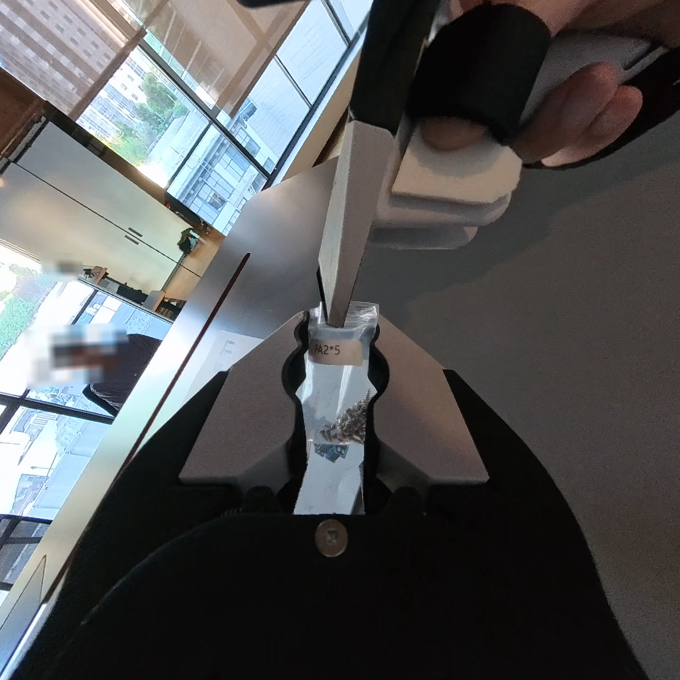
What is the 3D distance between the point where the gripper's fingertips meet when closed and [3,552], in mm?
3035

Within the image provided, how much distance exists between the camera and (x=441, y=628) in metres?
0.041

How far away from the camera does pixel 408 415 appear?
79mm

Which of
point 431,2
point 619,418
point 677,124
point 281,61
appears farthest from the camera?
point 281,61

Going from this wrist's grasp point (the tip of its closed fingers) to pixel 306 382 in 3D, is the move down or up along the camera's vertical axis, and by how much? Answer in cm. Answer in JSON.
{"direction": "down", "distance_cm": 3.3}

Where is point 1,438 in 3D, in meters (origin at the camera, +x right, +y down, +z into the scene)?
(-2.961, 0.867, 2.499)

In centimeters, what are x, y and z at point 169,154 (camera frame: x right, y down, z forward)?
(-176.9, -192.7, 295.9)

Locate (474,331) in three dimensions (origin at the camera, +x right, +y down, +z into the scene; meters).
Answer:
(0.075, -0.005, 0.158)

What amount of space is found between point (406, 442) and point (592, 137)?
0.130 metres

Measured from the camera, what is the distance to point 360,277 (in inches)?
9.57

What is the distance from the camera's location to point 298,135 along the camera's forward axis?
3779 mm

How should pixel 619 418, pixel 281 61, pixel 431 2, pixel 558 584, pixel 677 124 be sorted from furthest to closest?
1. pixel 281 61
2. pixel 677 124
3. pixel 619 418
4. pixel 431 2
5. pixel 558 584

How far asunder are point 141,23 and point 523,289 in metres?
4.086

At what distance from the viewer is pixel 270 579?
0.045m

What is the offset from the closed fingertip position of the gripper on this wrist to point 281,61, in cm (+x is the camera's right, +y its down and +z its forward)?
(-72.6, -341.6, 336.1)

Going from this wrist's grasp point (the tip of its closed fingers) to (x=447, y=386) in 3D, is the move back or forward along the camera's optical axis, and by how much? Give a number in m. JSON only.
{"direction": "back", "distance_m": 0.065}

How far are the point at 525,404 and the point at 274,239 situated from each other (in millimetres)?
375

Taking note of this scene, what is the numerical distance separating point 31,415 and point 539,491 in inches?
152.25

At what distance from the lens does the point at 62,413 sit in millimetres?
2701

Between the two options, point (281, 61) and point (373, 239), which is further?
point (281, 61)

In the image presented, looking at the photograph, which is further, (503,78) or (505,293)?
(505,293)

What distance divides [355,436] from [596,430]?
9.3cm

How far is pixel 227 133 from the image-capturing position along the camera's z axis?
3.224m

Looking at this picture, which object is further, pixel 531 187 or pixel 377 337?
pixel 531 187

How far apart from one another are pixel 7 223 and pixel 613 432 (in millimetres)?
3058

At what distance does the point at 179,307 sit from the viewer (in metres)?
2.894

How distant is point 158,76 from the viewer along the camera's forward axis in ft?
9.112
